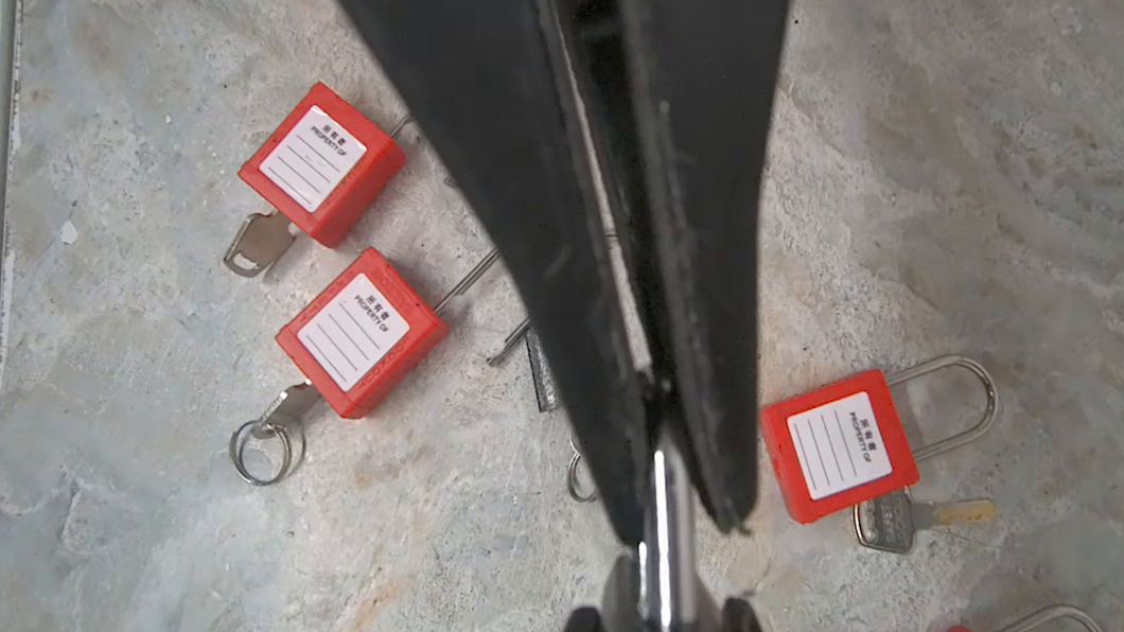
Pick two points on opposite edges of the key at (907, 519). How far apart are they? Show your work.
Real size ≈ 4.3 cm
Edge pixels: (858, 536), (966, 500)
Size in the image = √((966 − 858)² + (536 − 500)²) = 114 px
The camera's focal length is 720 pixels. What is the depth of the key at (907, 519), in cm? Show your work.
Distance from the camera = focal length × real size ÷ size in the image = 720 × 4.3 ÷ 114 = 27.2 cm
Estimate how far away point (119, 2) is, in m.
0.303
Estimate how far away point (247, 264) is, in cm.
27.9
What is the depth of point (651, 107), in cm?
6.1
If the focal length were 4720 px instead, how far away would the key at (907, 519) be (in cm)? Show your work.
Distance from the camera = focal length × real size ÷ size in the image = 4720 × 4.3 ÷ 114 = 178.0 cm
